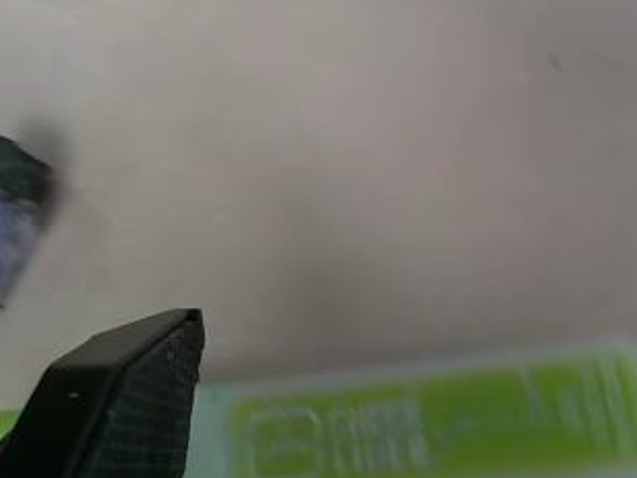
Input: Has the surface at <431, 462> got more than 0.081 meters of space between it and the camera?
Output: Yes.
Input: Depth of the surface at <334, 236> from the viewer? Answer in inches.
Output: 6.4 inches.
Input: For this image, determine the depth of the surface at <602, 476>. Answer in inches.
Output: 4.9 inches.
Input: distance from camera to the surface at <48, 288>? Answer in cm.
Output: 16.9 centimeters.
